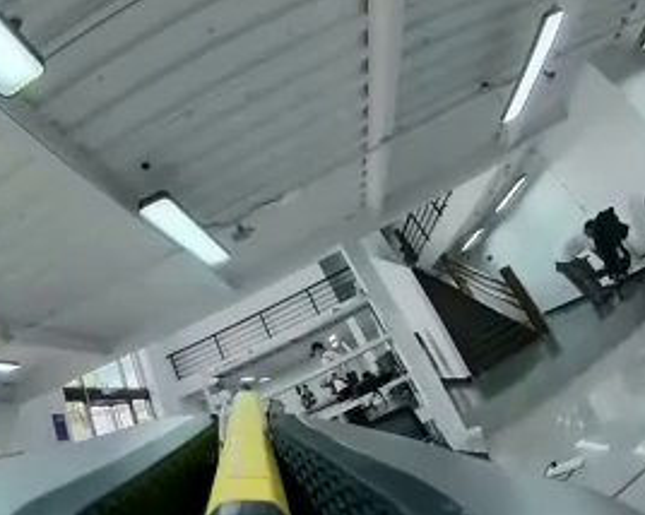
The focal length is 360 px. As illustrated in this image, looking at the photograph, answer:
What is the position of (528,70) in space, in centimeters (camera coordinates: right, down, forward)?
(166.7, -141.0, 255.3)

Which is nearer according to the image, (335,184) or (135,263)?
(135,263)

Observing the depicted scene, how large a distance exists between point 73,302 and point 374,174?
3.17 meters

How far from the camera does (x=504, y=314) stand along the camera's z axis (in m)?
6.39

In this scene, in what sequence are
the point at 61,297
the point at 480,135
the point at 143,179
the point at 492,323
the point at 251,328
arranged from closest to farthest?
the point at 143,179, the point at 61,297, the point at 480,135, the point at 492,323, the point at 251,328

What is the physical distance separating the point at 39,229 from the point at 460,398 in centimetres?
556.8

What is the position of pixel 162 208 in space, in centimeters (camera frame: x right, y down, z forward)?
(-90.4, -27.9, 190.8)

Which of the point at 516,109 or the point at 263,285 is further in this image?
the point at 263,285

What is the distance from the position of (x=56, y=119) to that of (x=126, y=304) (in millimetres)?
2523

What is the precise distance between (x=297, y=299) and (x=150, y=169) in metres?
7.86

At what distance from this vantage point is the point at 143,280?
3242 mm

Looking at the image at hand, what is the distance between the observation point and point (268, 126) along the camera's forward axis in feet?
7.70

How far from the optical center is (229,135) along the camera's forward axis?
223.3 centimetres

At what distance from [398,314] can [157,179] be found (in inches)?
109.47

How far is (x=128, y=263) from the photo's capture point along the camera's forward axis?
2.88 m

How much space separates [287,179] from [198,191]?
32.19 inches

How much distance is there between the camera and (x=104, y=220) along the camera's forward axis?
225.9 centimetres

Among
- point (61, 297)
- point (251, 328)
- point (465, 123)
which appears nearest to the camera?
point (61, 297)

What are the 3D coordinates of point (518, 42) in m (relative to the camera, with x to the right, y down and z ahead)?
(1.867, -1.899, 2.909)

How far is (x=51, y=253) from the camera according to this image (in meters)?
2.23

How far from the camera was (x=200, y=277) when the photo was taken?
12.594 feet

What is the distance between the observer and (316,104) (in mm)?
2391

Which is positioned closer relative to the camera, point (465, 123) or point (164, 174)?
point (164, 174)
